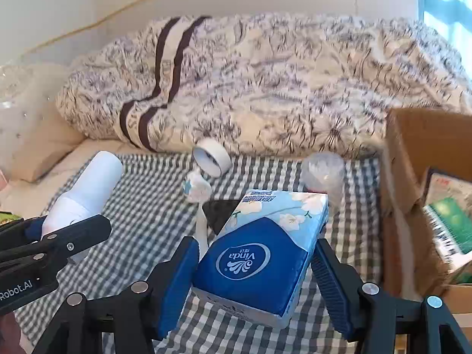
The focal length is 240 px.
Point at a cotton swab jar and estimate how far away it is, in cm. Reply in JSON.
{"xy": [324, 173], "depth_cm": 31.6}
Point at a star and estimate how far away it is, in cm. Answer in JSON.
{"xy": [196, 190], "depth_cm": 40.7}
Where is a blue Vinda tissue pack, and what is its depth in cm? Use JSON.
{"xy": [259, 253], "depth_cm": 10.1}
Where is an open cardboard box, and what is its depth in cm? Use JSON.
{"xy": [427, 139], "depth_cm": 27.9}
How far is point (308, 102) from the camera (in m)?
0.472
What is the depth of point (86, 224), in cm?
12.5
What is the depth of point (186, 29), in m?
0.720
